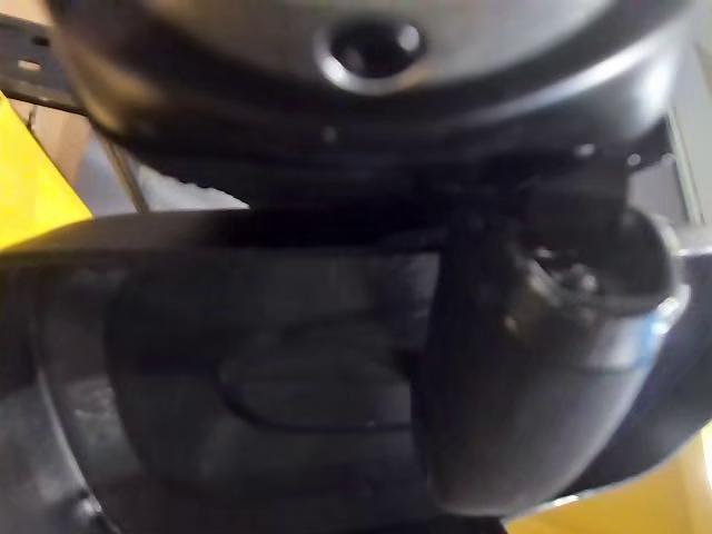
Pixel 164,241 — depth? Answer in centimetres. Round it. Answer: 8 cm.
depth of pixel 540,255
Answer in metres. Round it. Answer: 0.04 m.
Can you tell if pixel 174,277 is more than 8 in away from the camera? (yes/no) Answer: No.
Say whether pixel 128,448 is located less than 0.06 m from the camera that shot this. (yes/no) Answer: No.
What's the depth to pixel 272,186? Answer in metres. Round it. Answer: 0.06 m.
